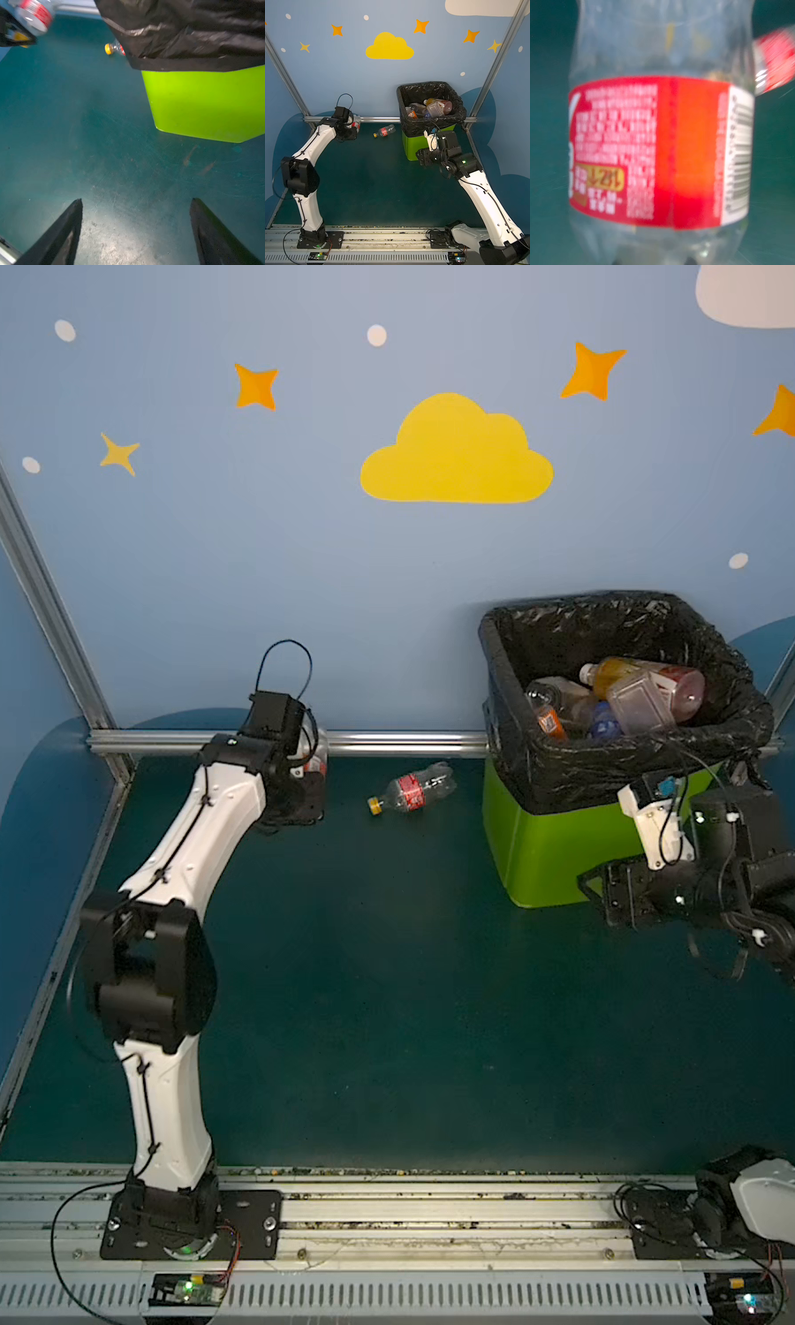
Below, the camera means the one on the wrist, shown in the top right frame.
pixel 737,192 depth from viewpoint (cm) ... 7.4
pixel 787,187 depth from viewpoint (cm) ... 27.8
pixel 794,110 depth from viewpoint (cm) ... 29.4
pixel 576,161 depth from viewpoint (cm) ... 7.4
pixel 772,249 depth from viewpoint (cm) ... 26.4
pixel 767,229 depth from viewpoint (cm) ... 26.7
camera range to pixel 602,201 (cm) ... 6.6
pixel 767,229–pixel 787,187 distance (cm) ... 6.2
